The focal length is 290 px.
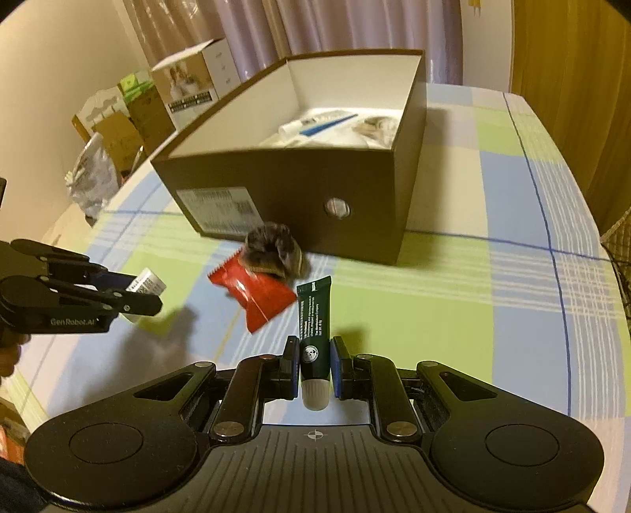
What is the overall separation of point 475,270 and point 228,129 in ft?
1.105

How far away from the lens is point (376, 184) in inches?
7.62

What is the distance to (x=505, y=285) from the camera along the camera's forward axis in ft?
0.731

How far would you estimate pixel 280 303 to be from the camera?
0.828 ft

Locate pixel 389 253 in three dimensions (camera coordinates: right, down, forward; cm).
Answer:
(6.5, -1.7, 24.8)

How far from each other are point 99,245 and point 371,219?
43.9cm

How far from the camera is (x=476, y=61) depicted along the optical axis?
710 mm

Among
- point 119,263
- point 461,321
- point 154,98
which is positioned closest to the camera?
point 461,321

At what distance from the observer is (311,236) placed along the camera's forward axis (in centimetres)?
26.8

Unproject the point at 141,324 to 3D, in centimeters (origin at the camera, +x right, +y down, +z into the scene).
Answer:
(-18.8, 5.7, 27.9)

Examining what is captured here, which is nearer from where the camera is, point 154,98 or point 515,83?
point 515,83

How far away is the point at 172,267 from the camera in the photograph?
32.2cm

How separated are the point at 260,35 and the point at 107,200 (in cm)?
106.5

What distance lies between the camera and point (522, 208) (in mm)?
267

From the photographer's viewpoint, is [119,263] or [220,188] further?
[119,263]

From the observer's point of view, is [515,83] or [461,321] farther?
[515,83]

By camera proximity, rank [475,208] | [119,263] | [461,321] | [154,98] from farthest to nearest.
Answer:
1. [154,98]
2. [119,263]
3. [475,208]
4. [461,321]

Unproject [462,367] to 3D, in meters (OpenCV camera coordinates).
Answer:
(0.110, 0.071, 0.192)

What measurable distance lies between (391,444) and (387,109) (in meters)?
0.518

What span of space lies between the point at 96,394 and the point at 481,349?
1.218ft

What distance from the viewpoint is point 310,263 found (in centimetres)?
28.3

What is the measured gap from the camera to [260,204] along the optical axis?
0.832ft

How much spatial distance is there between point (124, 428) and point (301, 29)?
5.223 ft
